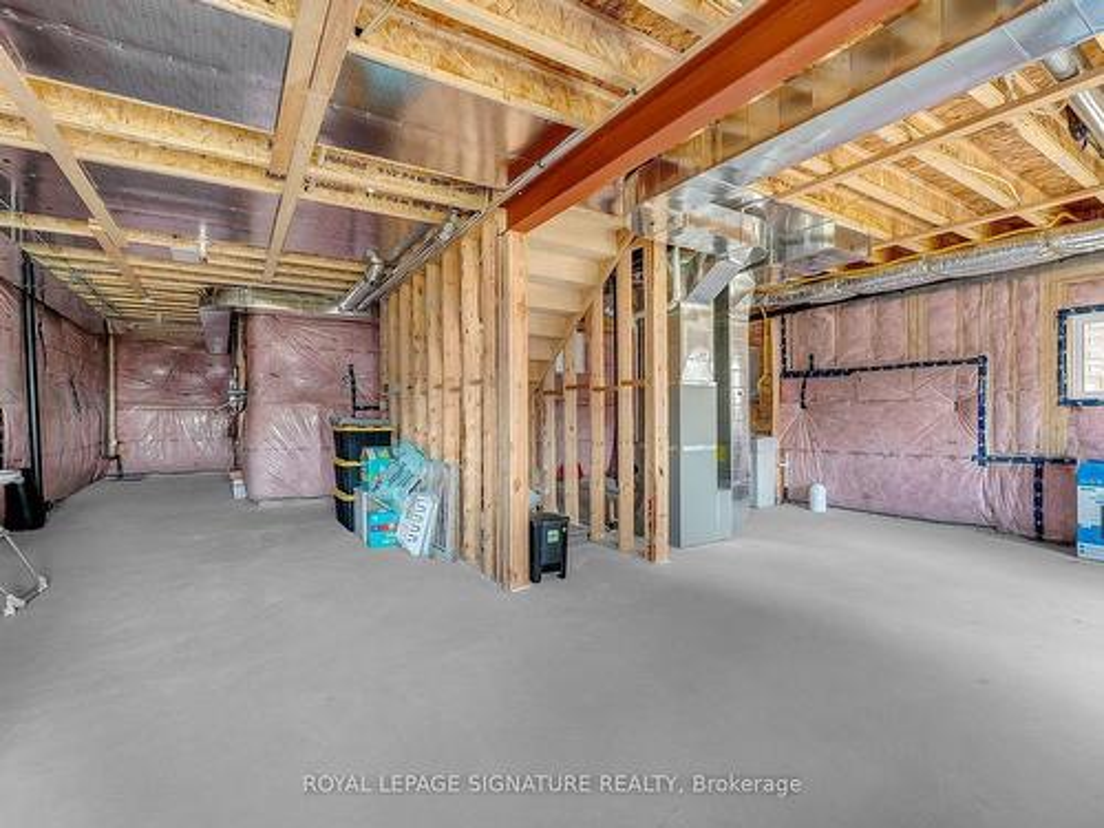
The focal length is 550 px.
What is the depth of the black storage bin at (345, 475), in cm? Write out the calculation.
Edge pixels: (346, 461), (347, 494)
Actual size ≈ 31.8 cm
Apparent size = √((347 − 346)² + (494 − 461)²) = 33 px
Depth = focal length × actual size ÷ apparent size = 550 × 31.8 ÷ 33 = 530.0 cm
